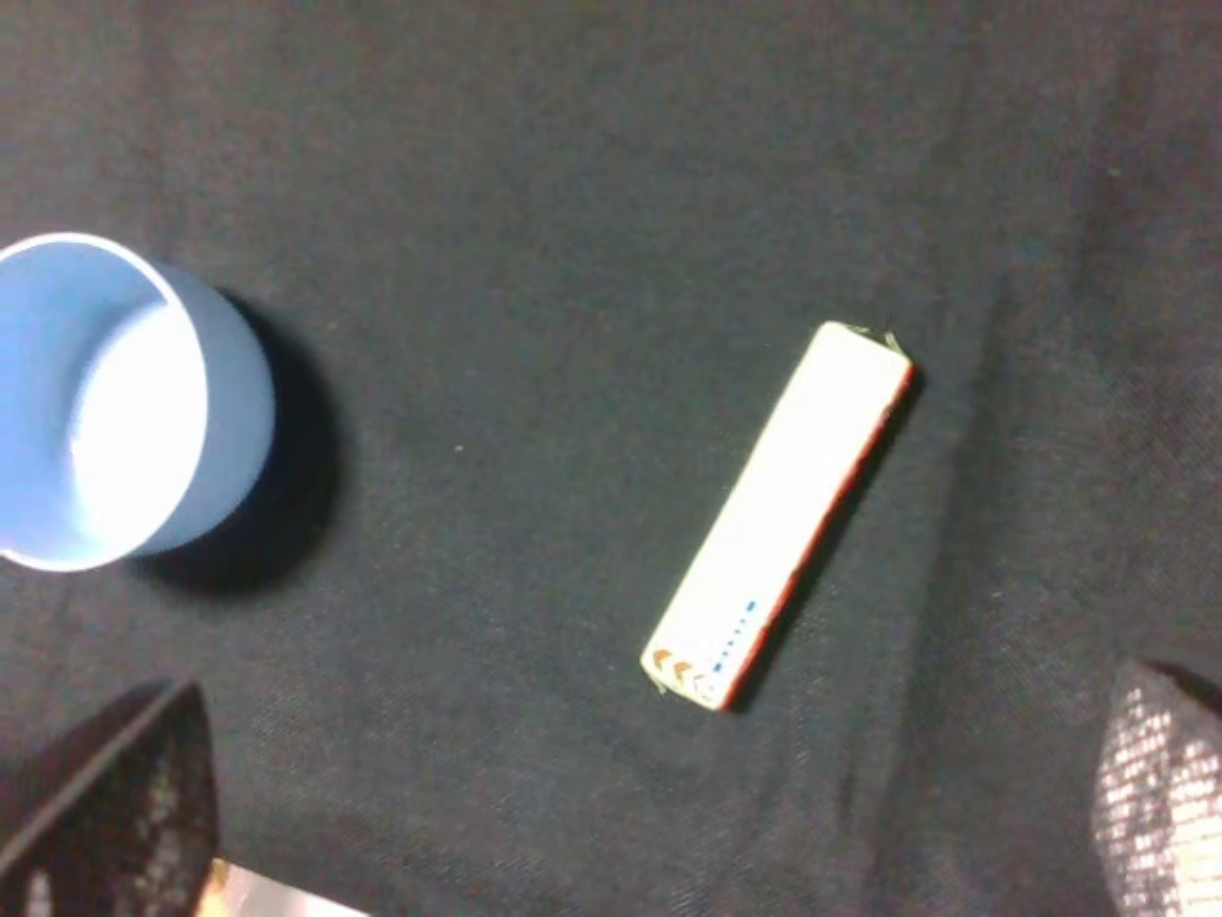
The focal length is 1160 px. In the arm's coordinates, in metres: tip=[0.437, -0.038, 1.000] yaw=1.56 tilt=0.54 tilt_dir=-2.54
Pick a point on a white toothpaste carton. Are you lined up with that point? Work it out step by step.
White toothpaste carton: pixel (781, 518)
Going straight down, the gripper lands at: (862, 582)
Offset right in the picture ≈ -0.023 m
Offset up in the picture ≈ 0.020 m
Picture right, in the arm's axes = (cos(yaw), sin(yaw)) = (cos(1.56), sin(1.56)) = (0.011, 1.000)
Picture up, in the arm's axes = (-sin(yaw), cos(yaw)) = (-1.000, 0.011)
Move = offset right × picture right + offset up × picture up = -0.023 × (0.011, 1.000) + 0.020 × (-1.000, 0.011) = (-0.020, -0.023) m
Target = tip + move = (0.437, -0.038) + (-0.020, -0.023) = (0.417, -0.061) m
Length of the move = √((-0.020)² + (-0.023)²) = 0.030 m
Lined up (within 0.02 m)? 0.030 ≥ 0.02, so no
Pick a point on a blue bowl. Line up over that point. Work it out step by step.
Blue bowl: pixel (239, 409)
Going straight down, the gripper lands at: (862, 582)
Offset right in the picture ≈ -0.205 m
Offset up in the picture ≈ 0.057 m
Picture right, in the arm's axes = (cos(yaw), sin(yaw)) = (cos(1.56), sin(1.56)) = (0.011, 1.000)
Picture up, in the arm's axes = (-sin(yaw), cos(yaw)) = (-1.000, 0.011)
Move = offset right × picture right + offset up × picture up = -0.205 × (0.011, 1.000) + 0.057 × (-1.000, 0.011) = (-0.059, -0.204) m
Target = tip + move = (0.437, -0.038) + (-0.059, -0.204) = (0.378, -0.242) m
Length of the move = √((-0.059)² + (-0.204)²) = 0.212 m
Lined up to begin with (within 0.02 m)? 0.212 ≥ 0.02, so no
